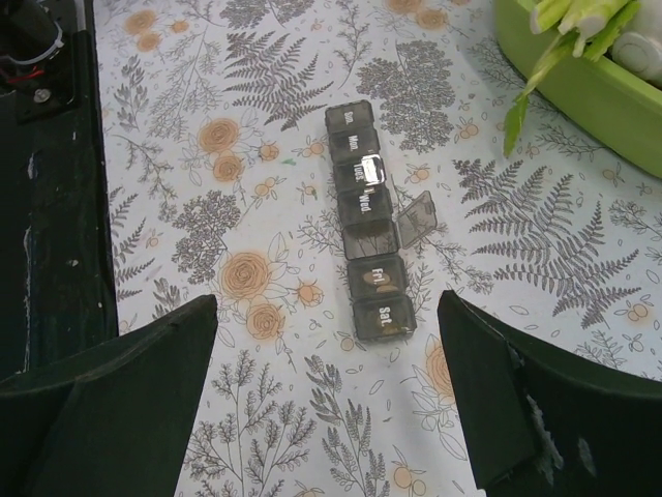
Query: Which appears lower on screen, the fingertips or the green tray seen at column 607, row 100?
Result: In the image, the fingertips appear lower than the green tray seen at column 607, row 100.
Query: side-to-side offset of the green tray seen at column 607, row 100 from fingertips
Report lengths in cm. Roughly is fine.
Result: For the green tray: 18 cm to the right.
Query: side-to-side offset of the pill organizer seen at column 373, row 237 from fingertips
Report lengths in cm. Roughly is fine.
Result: For the pill organizer seen at column 373, row 237: 3 cm to the right.
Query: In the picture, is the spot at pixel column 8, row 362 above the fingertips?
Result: No.
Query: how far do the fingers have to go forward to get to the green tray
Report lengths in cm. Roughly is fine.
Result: 17 cm or so.
